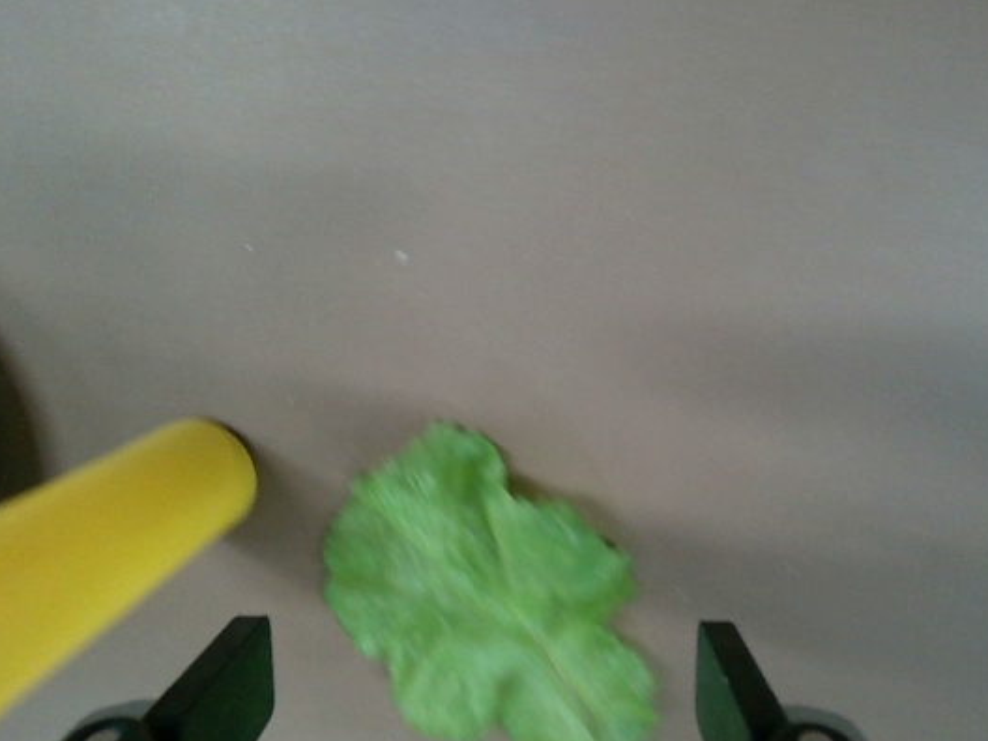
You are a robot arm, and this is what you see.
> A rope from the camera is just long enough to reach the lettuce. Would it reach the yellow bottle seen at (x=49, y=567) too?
Yes
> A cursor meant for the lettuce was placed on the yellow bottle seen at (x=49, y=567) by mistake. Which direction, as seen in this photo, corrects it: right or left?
Right
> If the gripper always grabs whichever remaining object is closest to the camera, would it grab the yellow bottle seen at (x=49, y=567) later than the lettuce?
No
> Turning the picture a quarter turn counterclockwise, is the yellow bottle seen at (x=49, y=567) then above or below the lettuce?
Below
